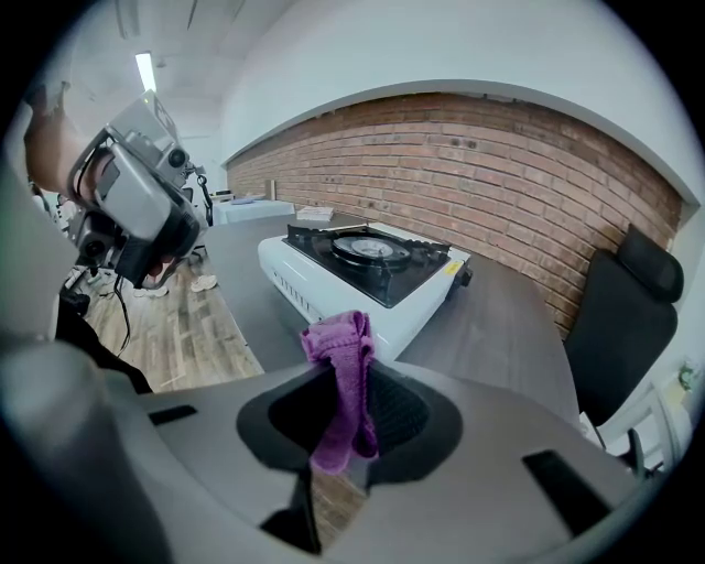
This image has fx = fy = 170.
(1) Depth comparison between the point at (257, 312) and the point at (227, 344): which is farther? Answer in a sentence.
Solution: Of the point at (257, 312) and the point at (227, 344), the more distant from the viewpoint is the point at (227, 344).
(2) Guess how far the point at (346, 150) is from the lens. Answer in a sentence.
Solution: The range from the camera to the point at (346, 150) is 35.0 in.
(3) Tell me if the point at (332, 224) is nearer to the camera than 60 in.
Solution: Yep.
(4) Estimate the true distance between the point at (346, 150) and the point at (332, 224). Answer in a sentence.
Solution: The point at (332, 224) lies at a distance from the point at (346, 150) of about 22.2 in.
(5) Give me the depth of the point at (412, 389). Answer in a sentence.
Solution: The estimated depth of the point at (412, 389) from the camera is 2.6 in.
(6) Distance of the point at (405, 260) from the lens? Answer in a sentence.
Solution: Along the camera's viewing axis, the point at (405, 260) is 8.9 in out.
(7) I'd like the distance from the camera to the point at (205, 367). Answer in a sentence.
Solution: From where the picture was taken, the point at (205, 367) is about 29.9 in away.
